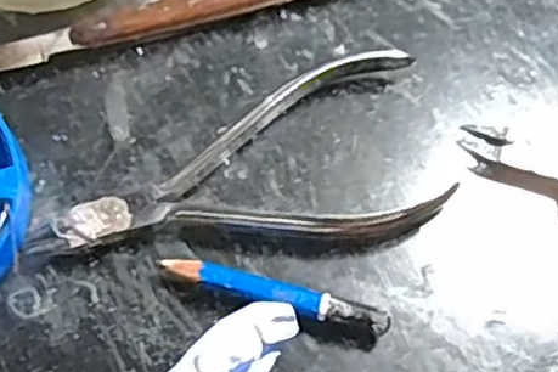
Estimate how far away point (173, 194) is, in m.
0.227
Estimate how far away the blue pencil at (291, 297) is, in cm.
22.5
